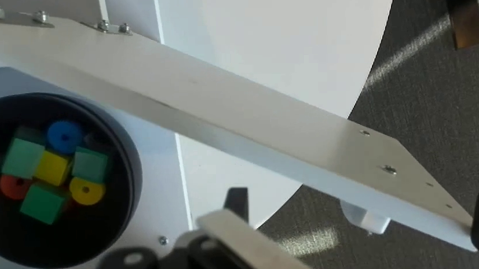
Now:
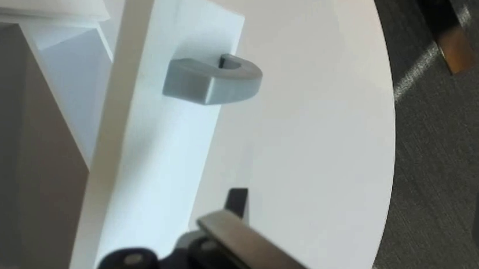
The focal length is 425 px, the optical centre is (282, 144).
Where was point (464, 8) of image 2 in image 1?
out of view
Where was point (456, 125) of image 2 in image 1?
[448, 105]
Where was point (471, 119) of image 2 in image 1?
[464, 102]
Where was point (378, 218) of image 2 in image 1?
[354, 84]
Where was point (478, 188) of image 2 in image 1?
[453, 174]
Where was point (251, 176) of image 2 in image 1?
[237, 0]
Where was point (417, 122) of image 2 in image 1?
[411, 92]
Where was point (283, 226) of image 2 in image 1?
[256, 67]
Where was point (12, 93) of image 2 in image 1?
out of view
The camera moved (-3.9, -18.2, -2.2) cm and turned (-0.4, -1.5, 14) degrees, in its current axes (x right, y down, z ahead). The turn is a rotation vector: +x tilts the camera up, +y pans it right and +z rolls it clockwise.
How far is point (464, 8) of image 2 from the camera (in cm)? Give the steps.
Match in image 1: out of view, so can't triangulate
Depth ≈ 114.8 cm
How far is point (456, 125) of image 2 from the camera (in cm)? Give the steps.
Match in image 1: (448, 105)
Lens distortion: small
With the camera's turn undone = (448, 105) rotated by (0.4, 1.5, -14) degrees = (446, 61)
Shift in y = 61 - 125 = -64 px
Pixels from centre = 61 - 144 = -83 px
Depth = (focal length × move down - pixels from centre × move ahead) / shift = (425 × (-18.2) - (-83) × (-2.2)) / (-64) = (-7735 - 182.6) / (-64) = -7917.6 / (-64) = 123.7 cm
